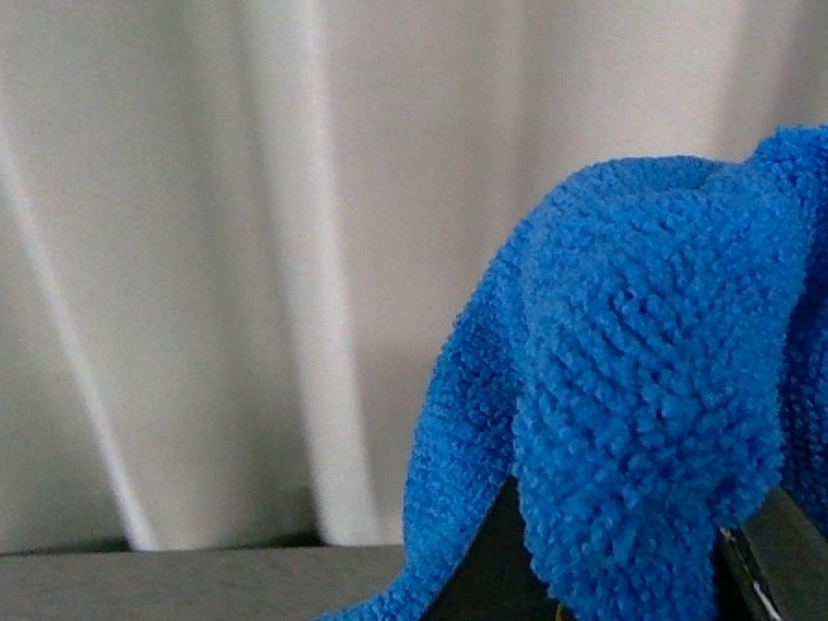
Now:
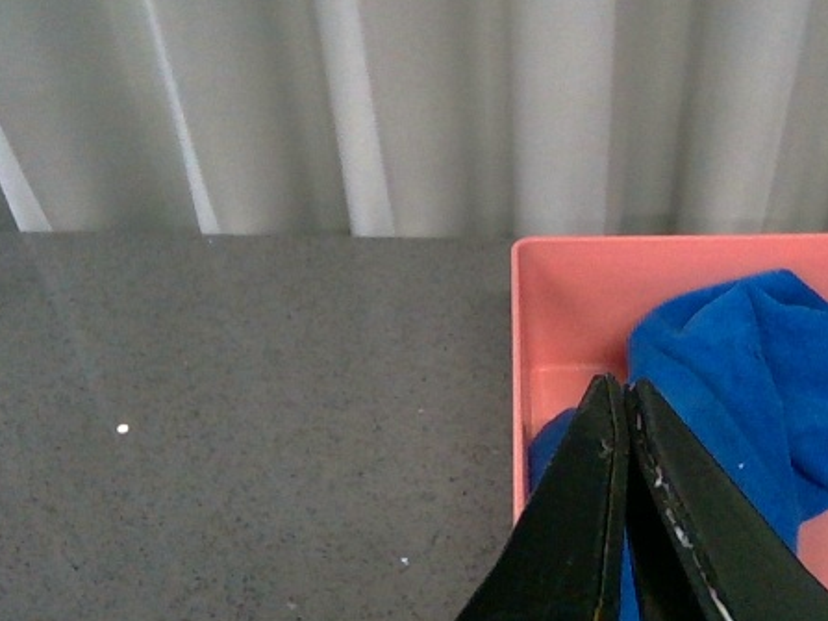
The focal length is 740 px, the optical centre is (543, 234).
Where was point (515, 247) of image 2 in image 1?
out of view
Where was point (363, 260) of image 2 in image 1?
[343, 593]
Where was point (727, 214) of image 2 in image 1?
hidden
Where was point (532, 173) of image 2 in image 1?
hidden
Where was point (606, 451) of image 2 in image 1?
on the gripper
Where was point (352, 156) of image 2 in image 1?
[329, 472]
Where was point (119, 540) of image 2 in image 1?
out of view
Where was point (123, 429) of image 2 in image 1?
out of view
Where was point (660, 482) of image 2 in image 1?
on the gripper
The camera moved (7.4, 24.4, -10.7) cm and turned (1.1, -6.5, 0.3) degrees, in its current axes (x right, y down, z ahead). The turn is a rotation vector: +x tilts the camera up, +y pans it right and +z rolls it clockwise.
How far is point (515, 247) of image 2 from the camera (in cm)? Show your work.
Match in image 1: out of view, so can't triangulate
Depth by eye: about 46.4 cm
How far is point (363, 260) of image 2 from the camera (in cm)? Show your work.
Match in image 1: (343, 593)
Lens distortion: small
Without the rotation = (343, 593) rotated by (-1.1, 6.5, -0.3) degrees = (431, 603)
Disparity in y = 603 - 260 = 343 px
Pixels from centre = 603 - 234 = 369 px
Depth = (focal length * move down - pixels from centre * move ahead) / disparity = (740 * 24.4 - 369 * (-10.7)) / 343 = (18056 - (-3948.3)) / 343 = 22004.3 / 343 = 64.2 cm
